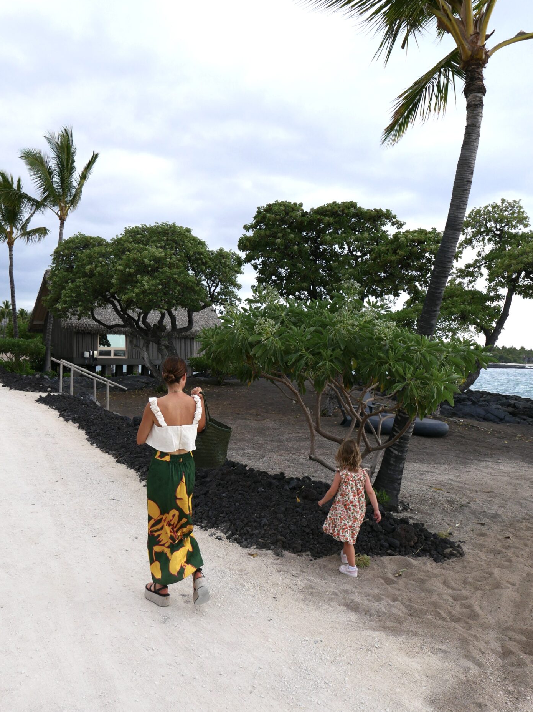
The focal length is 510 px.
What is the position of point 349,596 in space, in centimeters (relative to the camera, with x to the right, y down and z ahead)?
(66, 190, 401)

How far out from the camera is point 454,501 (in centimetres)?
735

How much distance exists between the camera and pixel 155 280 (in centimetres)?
1692

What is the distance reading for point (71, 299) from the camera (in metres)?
18.3

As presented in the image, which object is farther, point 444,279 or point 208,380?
point 208,380

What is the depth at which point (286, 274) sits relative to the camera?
17572mm

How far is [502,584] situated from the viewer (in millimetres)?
4455

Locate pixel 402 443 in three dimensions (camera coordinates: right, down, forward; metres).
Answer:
(1.72, 1.10, 6.45)

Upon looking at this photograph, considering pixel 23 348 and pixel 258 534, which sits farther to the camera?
pixel 23 348

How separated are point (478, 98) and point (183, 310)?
80.5 feet

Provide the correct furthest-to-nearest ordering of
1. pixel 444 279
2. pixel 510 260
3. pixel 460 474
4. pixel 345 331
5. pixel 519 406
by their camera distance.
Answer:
pixel 519 406
pixel 510 260
pixel 460 474
pixel 444 279
pixel 345 331

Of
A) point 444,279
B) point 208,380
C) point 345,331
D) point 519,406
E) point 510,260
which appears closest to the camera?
point 345,331

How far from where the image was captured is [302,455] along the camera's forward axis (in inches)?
391

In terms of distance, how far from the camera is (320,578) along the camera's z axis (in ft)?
14.3

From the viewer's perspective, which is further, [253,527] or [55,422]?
[55,422]

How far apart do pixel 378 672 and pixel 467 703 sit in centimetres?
50

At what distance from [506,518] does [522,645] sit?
3478 millimetres

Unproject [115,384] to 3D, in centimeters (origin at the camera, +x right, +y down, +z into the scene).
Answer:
(-278, 52, 940)

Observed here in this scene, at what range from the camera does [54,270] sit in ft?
64.9

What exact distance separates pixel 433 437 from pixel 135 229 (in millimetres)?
12792

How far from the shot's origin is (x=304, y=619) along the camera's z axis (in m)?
3.62

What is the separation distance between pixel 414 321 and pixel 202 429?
12.5m

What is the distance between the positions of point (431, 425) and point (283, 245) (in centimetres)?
768
